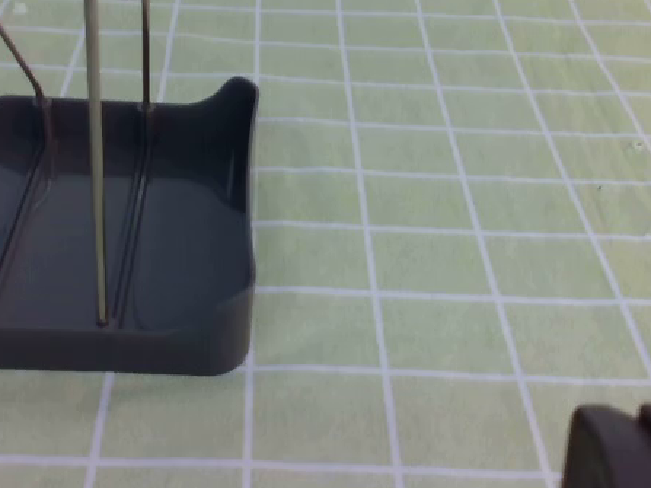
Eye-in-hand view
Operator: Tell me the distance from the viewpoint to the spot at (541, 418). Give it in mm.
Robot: Roughly 304 mm.
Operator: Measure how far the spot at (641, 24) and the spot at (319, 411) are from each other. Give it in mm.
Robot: Roughly 351 mm.
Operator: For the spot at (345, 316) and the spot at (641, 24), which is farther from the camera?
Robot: The spot at (641, 24).
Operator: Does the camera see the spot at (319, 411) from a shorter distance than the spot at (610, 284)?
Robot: Yes.
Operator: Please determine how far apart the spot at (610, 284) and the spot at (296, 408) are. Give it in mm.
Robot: Roughly 143 mm.
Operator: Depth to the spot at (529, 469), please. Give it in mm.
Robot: Roughly 289 mm.
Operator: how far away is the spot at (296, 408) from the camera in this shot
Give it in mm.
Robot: Roughly 295 mm.
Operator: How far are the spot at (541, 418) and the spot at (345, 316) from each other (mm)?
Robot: Roughly 76 mm.
